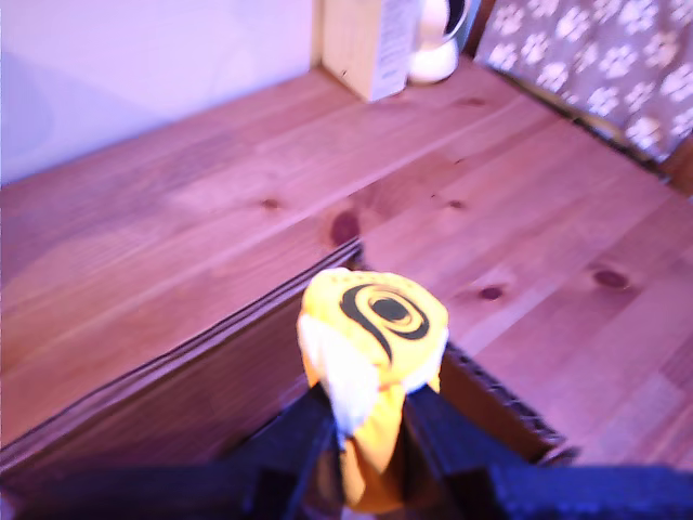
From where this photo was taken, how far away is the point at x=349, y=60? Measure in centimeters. Maybe 53.5 cm.
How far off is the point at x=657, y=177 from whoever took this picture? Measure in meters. Estimated at 0.497 m.
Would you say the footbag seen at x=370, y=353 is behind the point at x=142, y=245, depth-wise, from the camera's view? no
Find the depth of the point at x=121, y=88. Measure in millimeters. Approximately 444 mm.
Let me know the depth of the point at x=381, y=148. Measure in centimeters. Around 49.4 cm.
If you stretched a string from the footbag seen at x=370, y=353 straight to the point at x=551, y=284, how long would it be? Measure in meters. ~0.353 m
